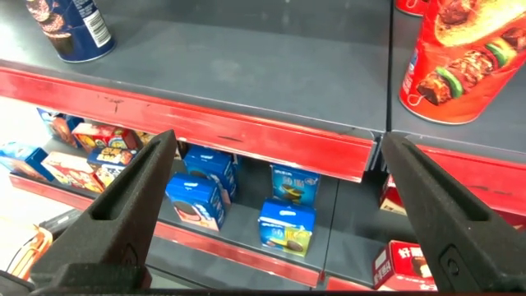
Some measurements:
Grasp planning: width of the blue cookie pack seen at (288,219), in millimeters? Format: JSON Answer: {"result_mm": 99}
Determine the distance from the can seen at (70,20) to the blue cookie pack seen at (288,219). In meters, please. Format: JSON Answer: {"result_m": 0.428}
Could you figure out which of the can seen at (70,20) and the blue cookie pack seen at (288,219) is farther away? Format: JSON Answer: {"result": "blue cookie pack"}
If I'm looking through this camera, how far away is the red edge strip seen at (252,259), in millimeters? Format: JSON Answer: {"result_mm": 608}
